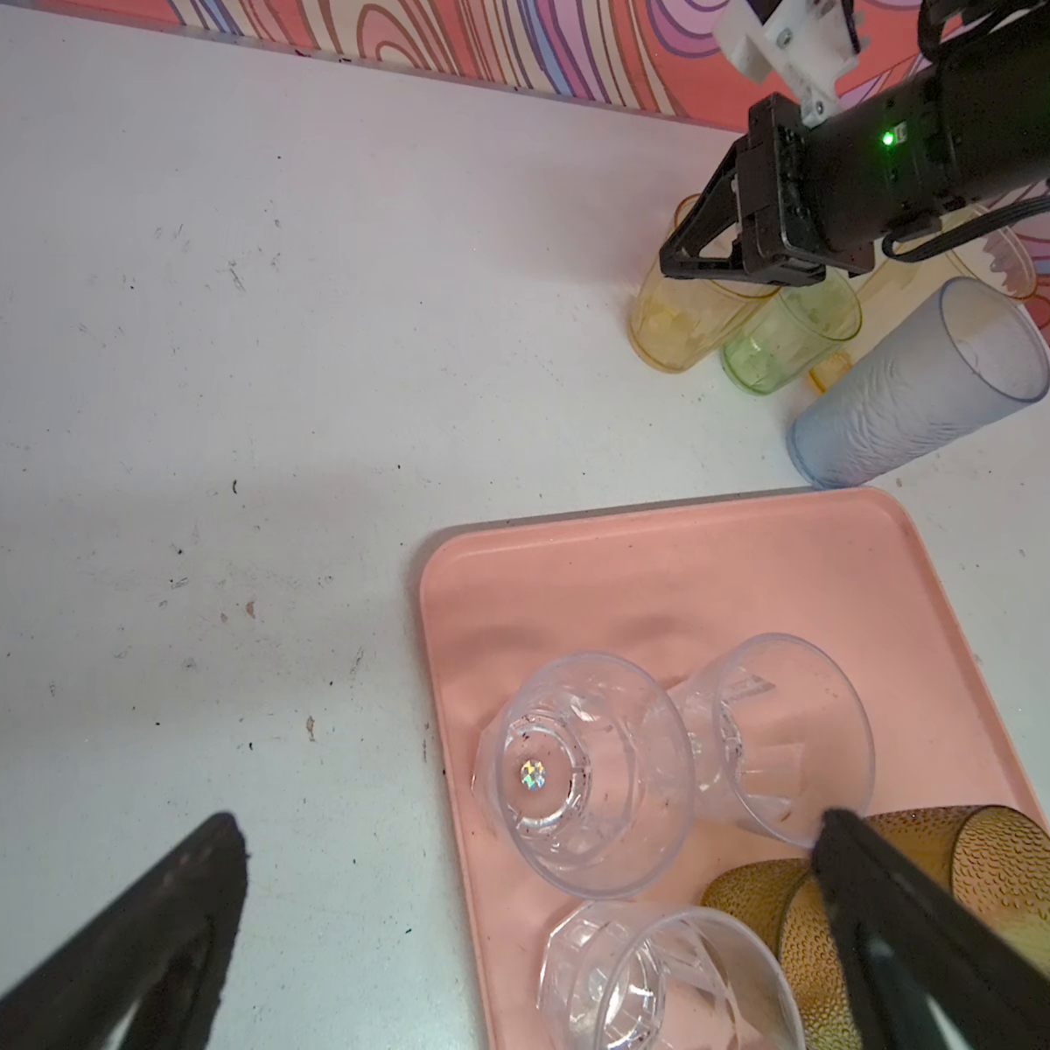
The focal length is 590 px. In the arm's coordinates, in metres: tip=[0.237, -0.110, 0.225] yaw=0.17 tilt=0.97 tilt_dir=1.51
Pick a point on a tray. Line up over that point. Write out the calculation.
Tray: at (650, 584)
Where the gripper would land: (383, 838)
Offset right in the image: about 0.148 m
Offset up in the image: about 0.132 m
Image right, in the arm's axes = (cos(yaw), sin(yaw)) = (cos(0.17), sin(0.17)) = (0.986, 0.169)
Image up, in the arm's axes = (-sin(yaw), cos(yaw)) = (-0.169, 0.986)
Move = offset right * image right + offset up * image up = 0.148 * (0.986, 0.169) + 0.132 * (-0.169, 0.986) = (0.124, 0.155) m
Goal = tip + move = (0.237, -0.110) + (0.124, 0.155) = (0.361, 0.045) m
Distance to move = sqrt(0.124^2 + 0.155^2) = 0.198 m
Lined up already (within 0.02 m)? 0.198 >= 0.02, so no
